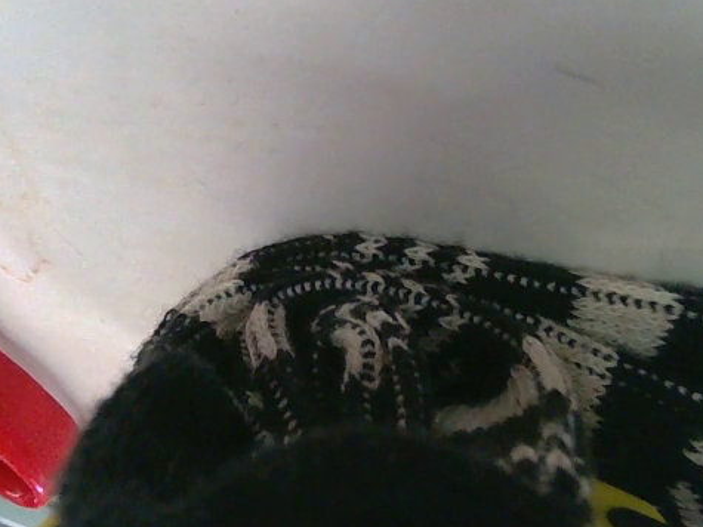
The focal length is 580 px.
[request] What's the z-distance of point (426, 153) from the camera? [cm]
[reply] around 6.9cm
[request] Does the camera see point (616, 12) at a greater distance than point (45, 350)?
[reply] no
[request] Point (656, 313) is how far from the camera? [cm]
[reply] around 6.8cm
